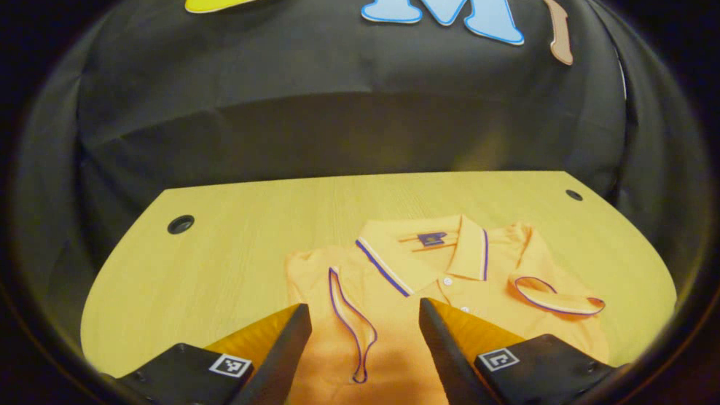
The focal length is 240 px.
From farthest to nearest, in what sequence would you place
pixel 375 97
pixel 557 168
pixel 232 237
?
pixel 557 168 → pixel 375 97 → pixel 232 237

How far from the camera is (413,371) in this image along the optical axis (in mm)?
143

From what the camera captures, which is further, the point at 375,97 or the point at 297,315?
the point at 375,97

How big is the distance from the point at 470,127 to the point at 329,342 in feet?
1.656

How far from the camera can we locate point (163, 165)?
16.55 inches

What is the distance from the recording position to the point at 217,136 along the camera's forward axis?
0.404m

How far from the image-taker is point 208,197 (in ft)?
1.297

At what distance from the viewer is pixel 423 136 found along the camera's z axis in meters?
0.449

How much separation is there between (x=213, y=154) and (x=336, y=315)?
448 mm

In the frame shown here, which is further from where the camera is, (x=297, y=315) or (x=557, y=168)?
(x=557, y=168)

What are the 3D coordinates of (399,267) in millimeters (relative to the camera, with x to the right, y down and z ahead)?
(44, 81, 244)

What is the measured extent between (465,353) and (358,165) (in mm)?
437

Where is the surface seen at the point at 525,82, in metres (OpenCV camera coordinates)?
(0.400, -0.328, 0.382)

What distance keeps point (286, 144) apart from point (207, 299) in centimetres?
34.6

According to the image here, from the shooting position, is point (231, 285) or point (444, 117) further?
point (444, 117)

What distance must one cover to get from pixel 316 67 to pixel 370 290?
1.347ft

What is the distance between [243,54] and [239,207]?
1.099 feet

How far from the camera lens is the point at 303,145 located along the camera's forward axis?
437 millimetres

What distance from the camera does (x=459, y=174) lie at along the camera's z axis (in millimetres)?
471

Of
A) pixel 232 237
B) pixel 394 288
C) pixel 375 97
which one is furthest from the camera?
pixel 375 97

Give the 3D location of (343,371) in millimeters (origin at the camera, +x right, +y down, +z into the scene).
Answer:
(-14, 160, 144)

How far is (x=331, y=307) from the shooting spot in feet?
0.641

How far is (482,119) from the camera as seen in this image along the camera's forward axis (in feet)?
1.433
